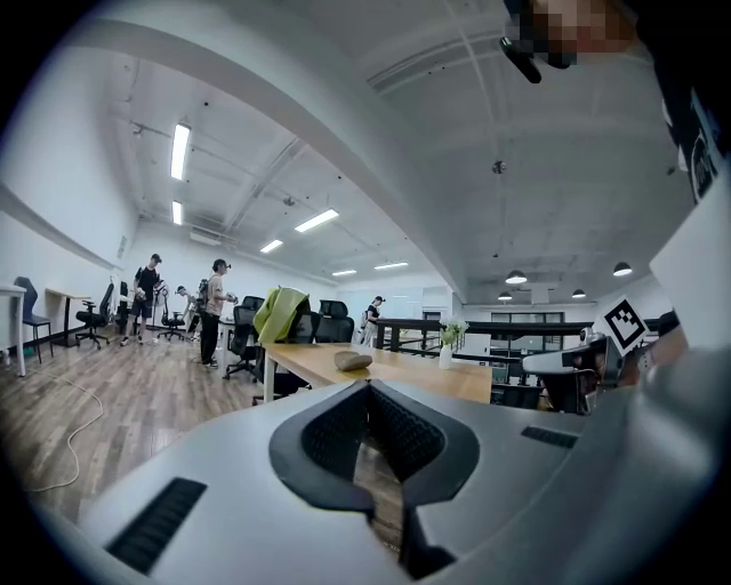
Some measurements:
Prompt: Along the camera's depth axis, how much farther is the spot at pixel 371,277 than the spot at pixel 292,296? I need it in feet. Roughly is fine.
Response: 18 ft.

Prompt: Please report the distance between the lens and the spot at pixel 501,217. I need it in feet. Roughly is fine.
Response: 10 ft.

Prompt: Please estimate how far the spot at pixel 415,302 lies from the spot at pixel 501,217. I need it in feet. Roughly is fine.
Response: 12 ft.

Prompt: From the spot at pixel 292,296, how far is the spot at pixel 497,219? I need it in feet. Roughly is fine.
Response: 15 ft.

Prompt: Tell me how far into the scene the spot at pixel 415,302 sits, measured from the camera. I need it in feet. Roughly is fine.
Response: 19 ft.

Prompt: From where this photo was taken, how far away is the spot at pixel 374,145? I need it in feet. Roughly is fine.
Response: 4 ft.

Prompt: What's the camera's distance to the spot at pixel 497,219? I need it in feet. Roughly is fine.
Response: 11 ft.

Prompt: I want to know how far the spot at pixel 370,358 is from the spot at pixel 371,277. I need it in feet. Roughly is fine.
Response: 20 ft.

